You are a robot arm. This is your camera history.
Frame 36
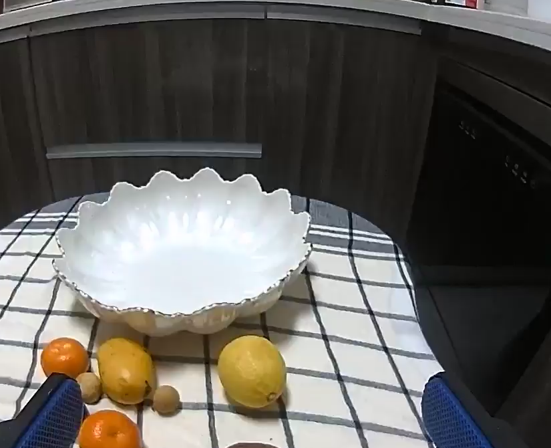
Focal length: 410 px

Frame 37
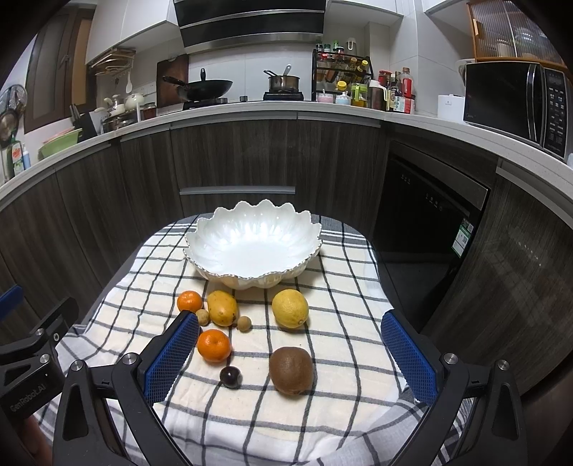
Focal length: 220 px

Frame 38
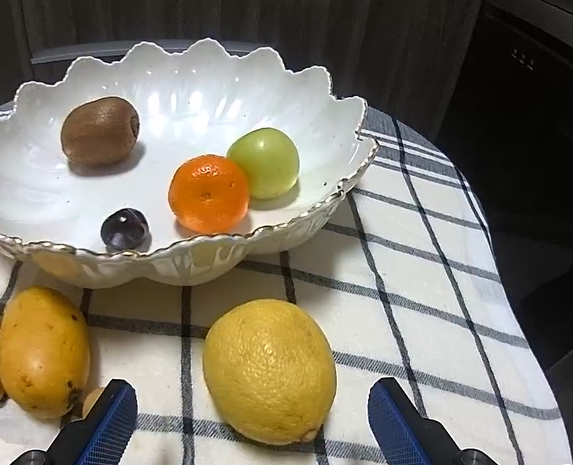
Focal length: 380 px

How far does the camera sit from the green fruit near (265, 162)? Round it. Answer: 23 cm.
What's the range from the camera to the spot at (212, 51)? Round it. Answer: 33 cm.
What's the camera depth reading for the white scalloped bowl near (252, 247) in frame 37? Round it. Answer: 50 cm.
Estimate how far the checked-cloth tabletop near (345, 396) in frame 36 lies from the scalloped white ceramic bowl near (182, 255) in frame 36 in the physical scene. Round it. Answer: 26 cm.
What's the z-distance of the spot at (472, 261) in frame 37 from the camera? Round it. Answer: 36 cm.
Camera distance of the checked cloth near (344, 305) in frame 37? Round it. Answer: 37 cm.
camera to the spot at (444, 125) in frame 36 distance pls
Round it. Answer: 83 cm.
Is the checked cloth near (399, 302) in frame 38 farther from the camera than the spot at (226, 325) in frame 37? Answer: Nope.
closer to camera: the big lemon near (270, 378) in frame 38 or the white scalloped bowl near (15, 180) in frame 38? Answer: The big lemon.
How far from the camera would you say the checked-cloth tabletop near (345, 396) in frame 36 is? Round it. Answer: 33 cm.
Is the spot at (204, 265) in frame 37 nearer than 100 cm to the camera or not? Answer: Yep.
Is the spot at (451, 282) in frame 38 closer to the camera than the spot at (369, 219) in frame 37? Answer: Yep.
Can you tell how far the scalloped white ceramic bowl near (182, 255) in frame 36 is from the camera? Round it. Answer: 49 cm.
